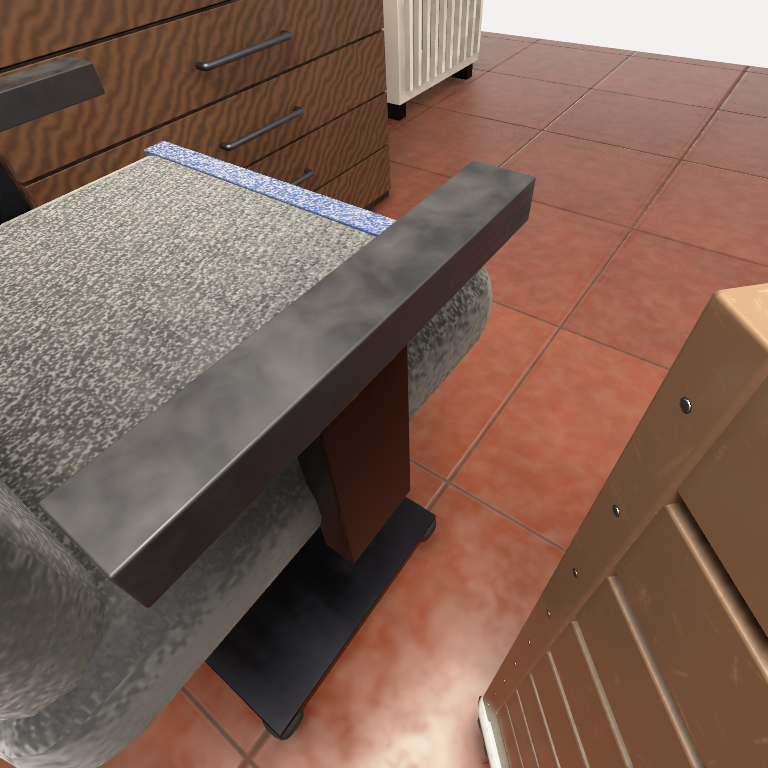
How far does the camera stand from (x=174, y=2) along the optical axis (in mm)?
983

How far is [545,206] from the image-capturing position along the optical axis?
5.925 ft

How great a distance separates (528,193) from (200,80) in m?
1.014

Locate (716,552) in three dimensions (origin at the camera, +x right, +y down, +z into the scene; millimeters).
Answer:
(112, 57, 165)

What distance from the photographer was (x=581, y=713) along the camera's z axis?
31.2 cm

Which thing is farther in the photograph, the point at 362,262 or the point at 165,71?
the point at 165,71

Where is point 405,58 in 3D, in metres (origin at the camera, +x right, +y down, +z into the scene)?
(0.097, -1.466, 2.204)

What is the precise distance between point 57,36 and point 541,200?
4.994 feet

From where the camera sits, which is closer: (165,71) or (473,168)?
(473,168)

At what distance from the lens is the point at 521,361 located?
51.17 inches

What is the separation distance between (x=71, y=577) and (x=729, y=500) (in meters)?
0.338

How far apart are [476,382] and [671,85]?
2.341 m

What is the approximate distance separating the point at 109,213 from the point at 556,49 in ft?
10.782

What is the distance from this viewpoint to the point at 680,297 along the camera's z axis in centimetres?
143.6

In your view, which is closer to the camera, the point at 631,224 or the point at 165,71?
the point at 165,71

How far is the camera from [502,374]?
1273 millimetres

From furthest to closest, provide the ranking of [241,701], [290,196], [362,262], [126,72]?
1. [126,72]
2. [241,701]
3. [290,196]
4. [362,262]

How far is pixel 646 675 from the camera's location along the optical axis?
22.4 cm

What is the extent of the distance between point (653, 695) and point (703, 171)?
226.0 centimetres

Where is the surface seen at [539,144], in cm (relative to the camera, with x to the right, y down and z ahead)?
(68.2, -105.1, 214.7)

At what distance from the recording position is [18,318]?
52.1cm

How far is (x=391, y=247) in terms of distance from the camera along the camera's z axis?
0.344m

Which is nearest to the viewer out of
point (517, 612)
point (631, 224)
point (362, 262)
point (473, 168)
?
point (362, 262)
